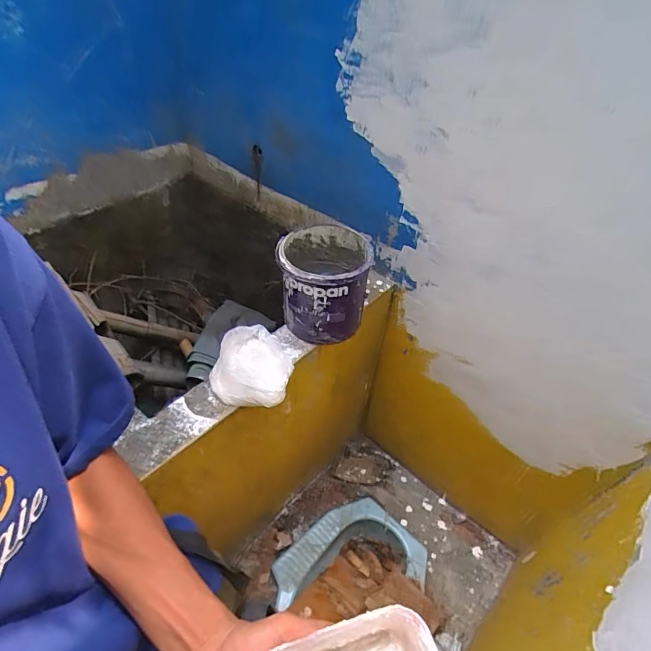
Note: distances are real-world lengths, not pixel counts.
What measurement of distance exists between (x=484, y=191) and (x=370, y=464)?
0.984 meters

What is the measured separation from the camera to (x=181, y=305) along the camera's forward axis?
5.153 ft

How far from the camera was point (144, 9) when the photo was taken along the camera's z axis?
1042mm

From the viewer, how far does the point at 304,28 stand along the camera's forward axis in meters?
0.864

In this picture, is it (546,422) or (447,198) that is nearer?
(447,198)

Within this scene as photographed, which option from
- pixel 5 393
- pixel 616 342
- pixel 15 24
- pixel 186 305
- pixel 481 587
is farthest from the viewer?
pixel 186 305

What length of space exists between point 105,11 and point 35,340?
1.100m

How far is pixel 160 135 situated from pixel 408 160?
2.622 feet

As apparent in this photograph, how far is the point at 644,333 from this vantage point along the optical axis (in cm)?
70.6

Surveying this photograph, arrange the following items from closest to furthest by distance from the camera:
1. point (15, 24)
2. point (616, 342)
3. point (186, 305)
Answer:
point (616, 342) < point (15, 24) < point (186, 305)

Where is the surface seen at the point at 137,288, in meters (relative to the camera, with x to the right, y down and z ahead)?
(-0.620, -0.122, 1.377)

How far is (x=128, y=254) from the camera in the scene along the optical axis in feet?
4.406

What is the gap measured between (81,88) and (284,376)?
918mm

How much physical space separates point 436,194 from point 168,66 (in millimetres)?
855

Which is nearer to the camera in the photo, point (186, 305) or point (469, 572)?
point (469, 572)

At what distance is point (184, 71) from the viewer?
113.6 cm

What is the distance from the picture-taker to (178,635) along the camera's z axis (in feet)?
1.118

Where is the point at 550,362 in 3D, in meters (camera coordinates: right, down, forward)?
(0.448, 0.074, 0.832)

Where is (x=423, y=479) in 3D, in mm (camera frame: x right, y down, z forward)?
(326, 513, 1389)

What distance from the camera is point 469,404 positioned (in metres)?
1.052

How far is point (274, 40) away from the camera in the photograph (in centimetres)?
95.2

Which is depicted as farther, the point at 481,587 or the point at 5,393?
the point at 481,587

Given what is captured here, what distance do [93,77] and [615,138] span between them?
3.813ft
